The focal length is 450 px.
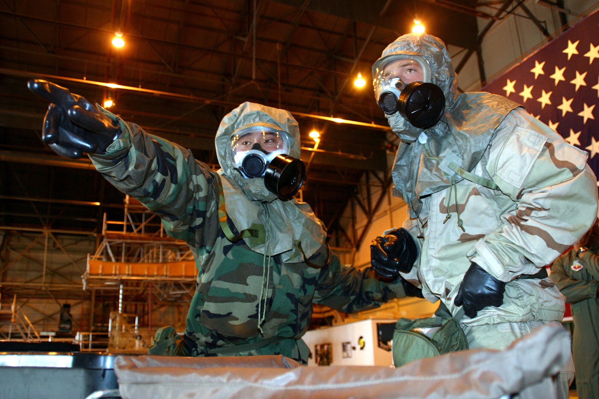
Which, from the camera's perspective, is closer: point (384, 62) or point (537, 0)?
point (384, 62)

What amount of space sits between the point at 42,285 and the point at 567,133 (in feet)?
63.7

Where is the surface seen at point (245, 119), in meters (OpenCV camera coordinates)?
(-0.37, -0.54, 3.07)

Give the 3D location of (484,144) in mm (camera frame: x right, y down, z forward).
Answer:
(772, -229, 1895)

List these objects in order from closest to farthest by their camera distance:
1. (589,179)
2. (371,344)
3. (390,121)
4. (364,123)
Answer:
(589,179) < (390,121) < (371,344) < (364,123)

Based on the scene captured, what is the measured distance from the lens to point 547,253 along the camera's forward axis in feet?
5.26

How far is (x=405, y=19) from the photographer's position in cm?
1073

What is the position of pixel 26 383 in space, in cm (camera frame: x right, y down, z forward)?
(-76, 51, 125)

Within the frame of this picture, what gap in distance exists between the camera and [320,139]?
48.3 feet

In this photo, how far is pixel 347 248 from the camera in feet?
64.2

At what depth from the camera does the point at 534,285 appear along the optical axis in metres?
1.76

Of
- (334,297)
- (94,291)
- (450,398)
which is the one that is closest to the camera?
(450,398)

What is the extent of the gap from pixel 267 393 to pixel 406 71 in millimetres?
1896

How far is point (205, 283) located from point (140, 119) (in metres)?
12.3

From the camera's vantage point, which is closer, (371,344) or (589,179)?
(589,179)

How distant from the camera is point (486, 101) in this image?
81.0 inches

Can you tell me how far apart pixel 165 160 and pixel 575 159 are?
1.82 m

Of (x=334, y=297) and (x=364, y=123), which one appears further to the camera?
(x=364, y=123)

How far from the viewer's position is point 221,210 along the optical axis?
2695 millimetres

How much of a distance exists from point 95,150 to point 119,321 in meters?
10.9

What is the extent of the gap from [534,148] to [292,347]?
193 centimetres

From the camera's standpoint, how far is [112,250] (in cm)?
2067

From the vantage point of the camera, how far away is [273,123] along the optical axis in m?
3.06
